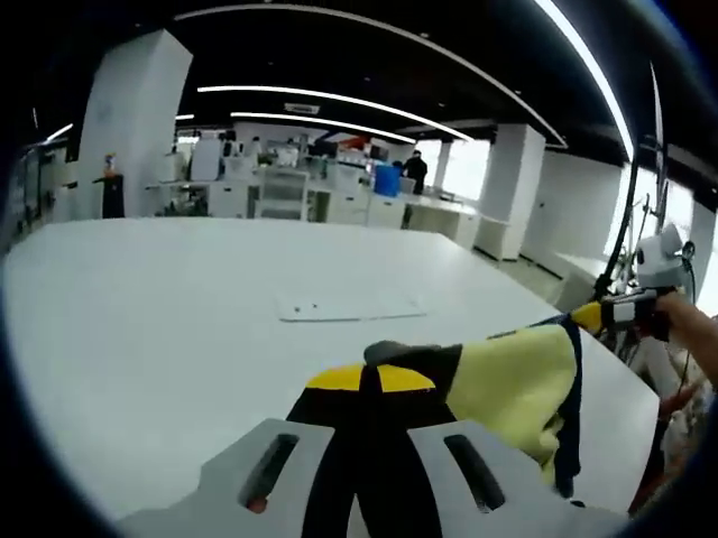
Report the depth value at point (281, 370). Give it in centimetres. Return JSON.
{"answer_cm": 26.2}
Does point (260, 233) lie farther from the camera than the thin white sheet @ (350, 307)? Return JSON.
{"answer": true}
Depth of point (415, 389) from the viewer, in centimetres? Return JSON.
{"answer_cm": 8.9}
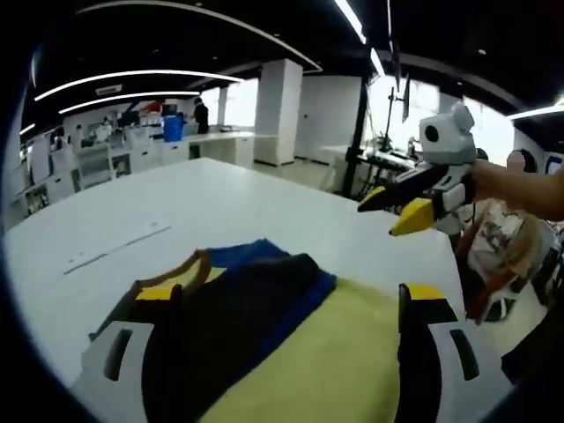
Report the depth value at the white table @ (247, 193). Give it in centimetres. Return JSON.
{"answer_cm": 53.2}
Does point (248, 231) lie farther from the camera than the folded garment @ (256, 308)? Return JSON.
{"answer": true}
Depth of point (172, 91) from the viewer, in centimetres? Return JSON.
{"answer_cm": 454.8}
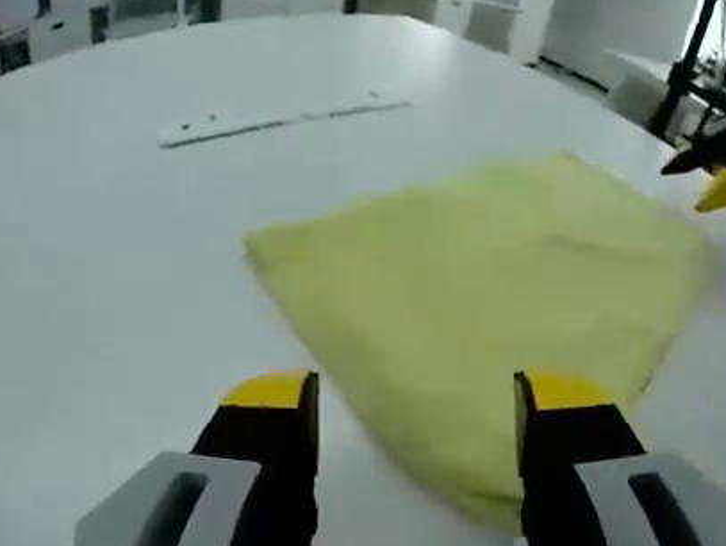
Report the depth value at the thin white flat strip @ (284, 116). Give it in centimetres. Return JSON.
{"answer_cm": 36.2}
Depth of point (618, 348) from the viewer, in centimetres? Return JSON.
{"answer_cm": 19.6}
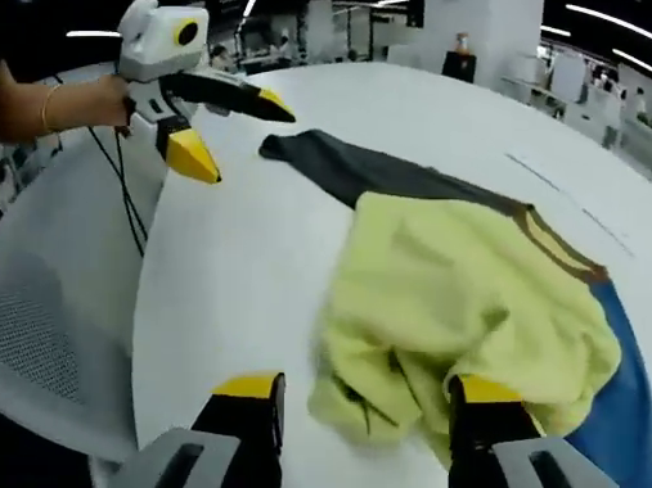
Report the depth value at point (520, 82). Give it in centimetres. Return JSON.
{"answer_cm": 169.9}
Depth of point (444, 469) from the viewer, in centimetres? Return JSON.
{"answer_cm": 10.5}
